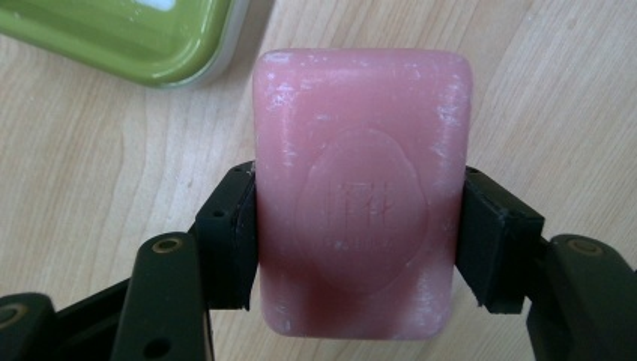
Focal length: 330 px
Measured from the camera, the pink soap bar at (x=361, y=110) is 0.07 metres away.
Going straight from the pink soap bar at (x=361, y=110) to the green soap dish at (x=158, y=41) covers 0.10 metres.
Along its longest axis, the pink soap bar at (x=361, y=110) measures 0.07 metres.
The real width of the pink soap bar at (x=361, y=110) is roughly 0.05 metres.
